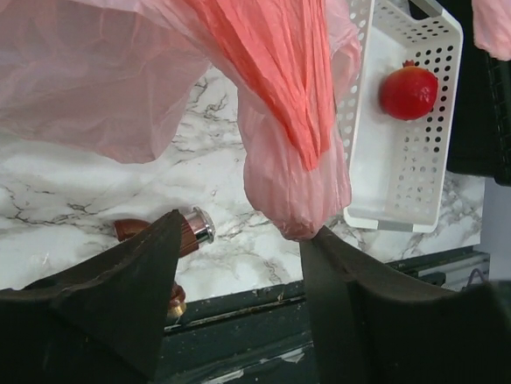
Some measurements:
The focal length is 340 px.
The thin translucent pink plastic bag near (501, 28) is fixed in place. Closer to the camera or farther from it: which way does the red fruit near (410, 89) have to go to reach it?
closer

To widen the gripper's gap from the red fruit near (410, 89), is a move to the left or to the right needed?
left

In this image, should the gripper shift left or right to widen the gap between itself and the thin translucent pink plastic bag near (501, 28)?
left

